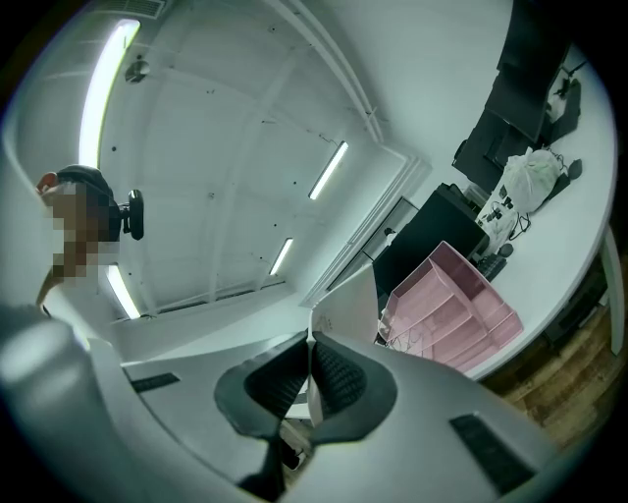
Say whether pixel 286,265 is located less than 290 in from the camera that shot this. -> Yes.
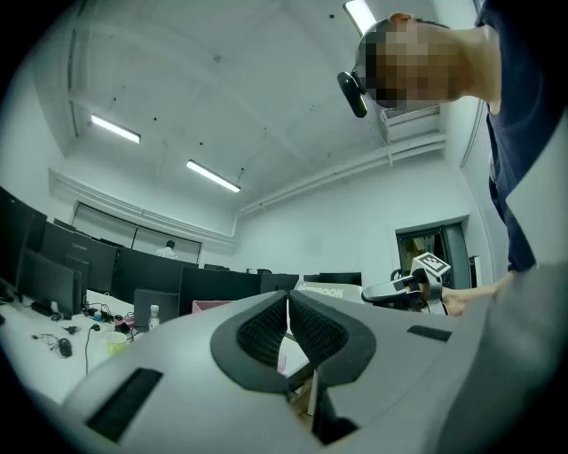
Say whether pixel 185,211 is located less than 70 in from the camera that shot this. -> No.
